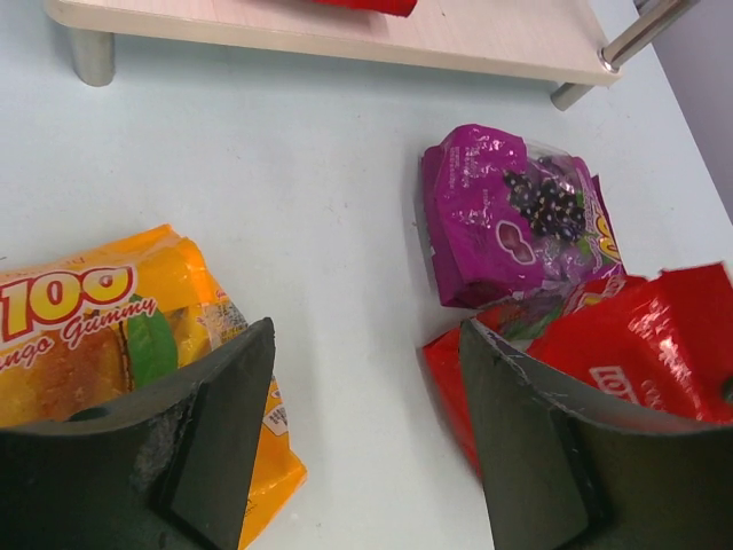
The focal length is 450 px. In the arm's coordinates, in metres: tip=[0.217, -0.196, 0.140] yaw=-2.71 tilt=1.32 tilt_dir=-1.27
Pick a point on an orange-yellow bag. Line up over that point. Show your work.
Orange-yellow bag: pixel (97, 337)
Going straight down, the gripper lands at: (264, 392)
Offset right in the image ≈ -0.082 m
Offset up in the image ≈ 0.003 m
Image right, in the arm's axes = (cos(yaw), sin(yaw)) = (cos(-2.71), sin(-2.71)) = (-0.908, -0.418)
Image up, in the arm's axes = (-sin(yaw), cos(yaw)) = (0.418, -0.908)
Move = offset right · image right + offset up · image up = -0.082 · (-0.908, -0.418) + 0.003 · (0.418, -0.908) = (0.076, 0.032) m
Target = tip + move = (0.217, -0.196) + (0.076, 0.032) = (0.293, -0.164) m
Distance to move = √(0.076² + 0.032²) = 0.082 m
Lined up to begin with (within 0.02 m)? 0.082 ≥ 0.02, so no
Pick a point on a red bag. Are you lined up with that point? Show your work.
Red bag: pixel (641, 350)
Going straight down, the gripper lands at: (264, 392)
Offset right in the image ≈ 0.135 m
Offset up in the image ≈ 0.005 m
Image right, in the arm's axes = (cos(yaw), sin(yaw)) = (cos(-2.71), sin(-2.71)) = (-0.908, -0.418)
Image up, in the arm's axes = (-sin(yaw), cos(yaw)) = (0.418, -0.908)
Move = offset right · image right + offset up · image up = 0.135 · (-0.908, -0.418) + 0.005 · (0.418, -0.908) = (-0.120, -0.061) m
Target = tip + move = (0.217, -0.196) + (-0.120, -0.061) = (0.097, -0.257) m
Distance to move = √((-0.120)² + (-0.061)²) = 0.135 m
Lined up (within 0.02 m)? 0.135 ≥ 0.02, so no
